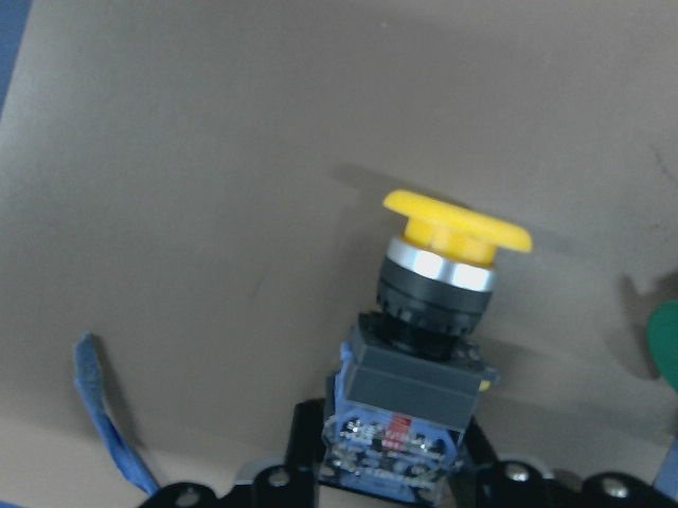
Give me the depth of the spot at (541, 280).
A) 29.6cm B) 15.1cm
B)
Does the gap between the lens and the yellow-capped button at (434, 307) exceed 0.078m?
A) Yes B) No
A)
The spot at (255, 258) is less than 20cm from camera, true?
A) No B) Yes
B)
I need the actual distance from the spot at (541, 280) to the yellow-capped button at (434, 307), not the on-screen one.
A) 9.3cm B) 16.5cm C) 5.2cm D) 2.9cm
C)
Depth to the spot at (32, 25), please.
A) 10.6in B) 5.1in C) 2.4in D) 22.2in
B)
